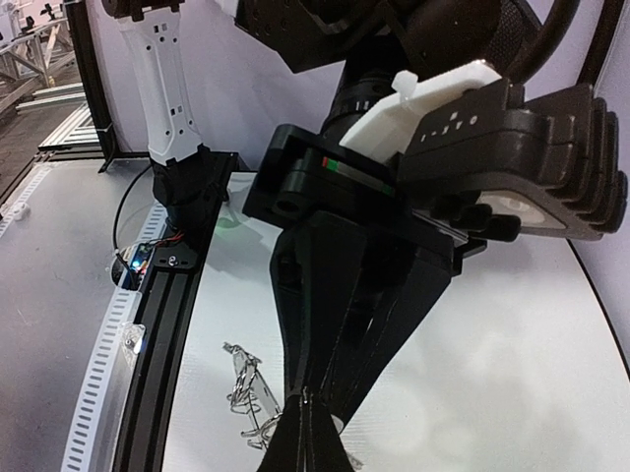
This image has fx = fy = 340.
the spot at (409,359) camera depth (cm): 40
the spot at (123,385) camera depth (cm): 34
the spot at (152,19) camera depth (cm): 29
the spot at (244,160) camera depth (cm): 68
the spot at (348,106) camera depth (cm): 15
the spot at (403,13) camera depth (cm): 13
